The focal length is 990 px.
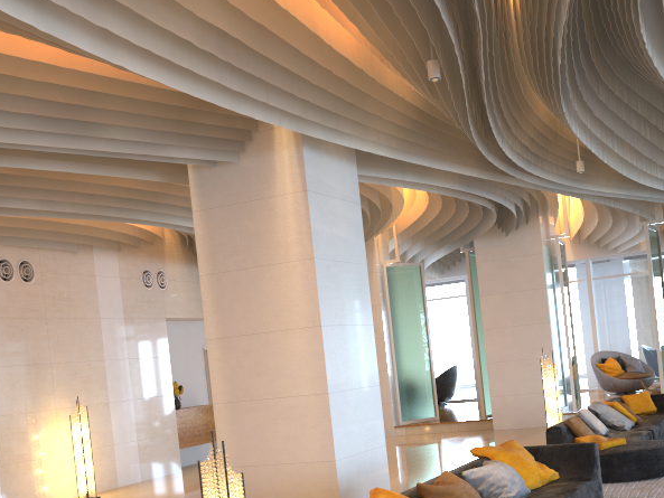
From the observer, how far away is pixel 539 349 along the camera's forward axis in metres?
17.8

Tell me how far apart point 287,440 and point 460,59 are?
151 inches

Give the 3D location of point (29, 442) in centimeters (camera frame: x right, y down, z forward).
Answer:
(-411, 262, 1332)

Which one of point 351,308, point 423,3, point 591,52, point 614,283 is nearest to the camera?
point 423,3

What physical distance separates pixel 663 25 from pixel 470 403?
1736cm

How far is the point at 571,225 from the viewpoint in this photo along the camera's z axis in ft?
77.2

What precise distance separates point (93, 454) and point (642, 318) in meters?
15.1

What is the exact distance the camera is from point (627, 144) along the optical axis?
12246mm

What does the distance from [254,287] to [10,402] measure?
5.41m

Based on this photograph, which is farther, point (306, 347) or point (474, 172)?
point (474, 172)

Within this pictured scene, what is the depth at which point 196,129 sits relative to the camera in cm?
904

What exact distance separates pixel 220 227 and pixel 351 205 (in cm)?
139

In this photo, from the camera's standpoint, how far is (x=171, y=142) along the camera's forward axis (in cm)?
893

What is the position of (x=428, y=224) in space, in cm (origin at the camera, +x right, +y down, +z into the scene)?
(180, -44, 1872)

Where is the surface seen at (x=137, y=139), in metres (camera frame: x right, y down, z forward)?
(-1.66, -0.92, 8.68)

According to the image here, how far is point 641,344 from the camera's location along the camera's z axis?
963 inches

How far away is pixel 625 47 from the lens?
8.92 m

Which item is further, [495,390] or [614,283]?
[614,283]

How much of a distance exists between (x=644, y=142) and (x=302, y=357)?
5731 mm

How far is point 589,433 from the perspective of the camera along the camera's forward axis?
10872mm

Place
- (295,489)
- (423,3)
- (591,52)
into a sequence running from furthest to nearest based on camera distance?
(295,489), (591,52), (423,3)

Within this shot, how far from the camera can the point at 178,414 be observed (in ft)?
54.5

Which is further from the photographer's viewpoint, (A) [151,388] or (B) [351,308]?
(A) [151,388]
